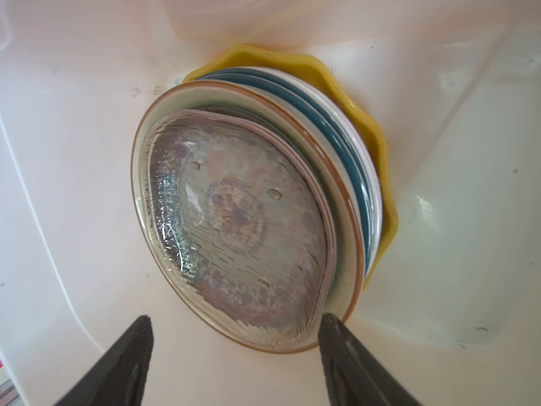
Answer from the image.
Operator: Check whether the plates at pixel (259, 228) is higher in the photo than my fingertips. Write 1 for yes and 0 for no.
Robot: 1.
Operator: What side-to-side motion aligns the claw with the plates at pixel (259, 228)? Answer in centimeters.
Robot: For the plates at pixel (259, 228): 1.8 cm right.
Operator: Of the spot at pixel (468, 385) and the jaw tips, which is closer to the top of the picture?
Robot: The jaw tips are closer to the top edge than the spot at pixel (468, 385).
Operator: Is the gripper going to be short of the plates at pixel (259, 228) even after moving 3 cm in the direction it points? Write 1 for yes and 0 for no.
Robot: 1
